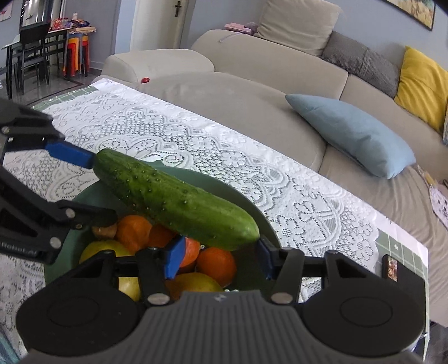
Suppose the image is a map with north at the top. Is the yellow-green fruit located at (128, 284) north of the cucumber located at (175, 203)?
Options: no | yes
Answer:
no
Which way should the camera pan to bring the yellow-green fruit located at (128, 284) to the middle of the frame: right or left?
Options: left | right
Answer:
left
